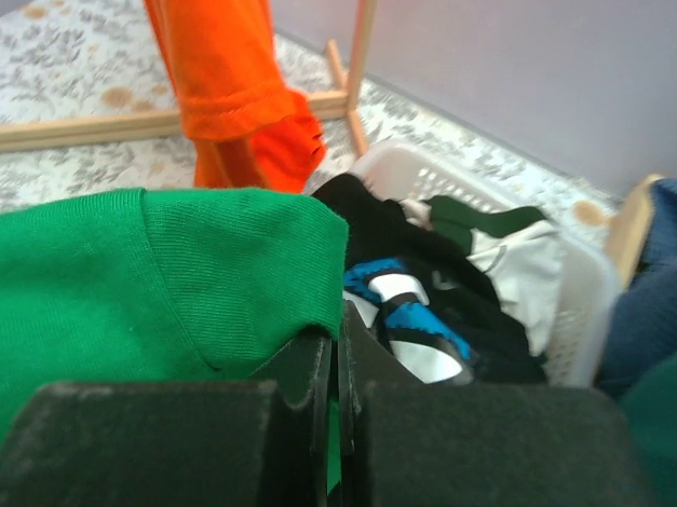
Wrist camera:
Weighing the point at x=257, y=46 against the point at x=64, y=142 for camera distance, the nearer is the point at x=257, y=46.
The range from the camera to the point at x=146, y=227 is 10.2 centimetres.
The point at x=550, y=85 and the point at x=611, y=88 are 6.7 centimetres apart.
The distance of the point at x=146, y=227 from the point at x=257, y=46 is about 11.3 centimetres.
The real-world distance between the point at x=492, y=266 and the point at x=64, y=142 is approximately 50.7 centimetres.
